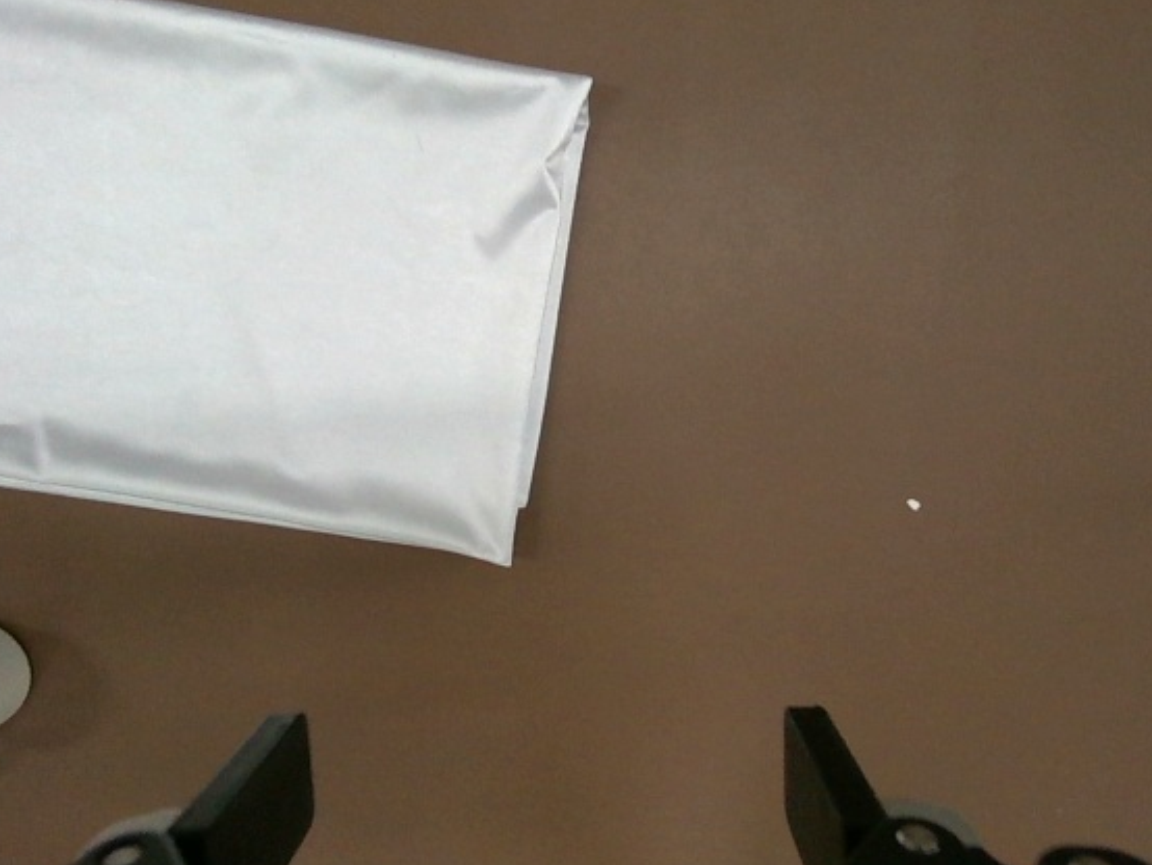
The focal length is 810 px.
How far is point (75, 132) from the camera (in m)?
0.551
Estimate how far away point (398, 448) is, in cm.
58.6
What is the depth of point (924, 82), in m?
0.564
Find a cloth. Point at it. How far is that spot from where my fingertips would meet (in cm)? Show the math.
Where the fingertips would meet: at (550, 720), depth ≈ 16.4 cm
Cloth: at (250, 256), depth ≈ 56.7 cm
Ahead = object depth - fingertip depth = 56.7 - 16.4 = 40.3 cm
Right of the fingertips ≈ -23.9 cm
Down from the fingertips ≈ -18.1 cm
Total distance = √(ahead² + right² + down²) = √(40.3² + (-23.9)² + (-18.1)²) = 50.2 cm
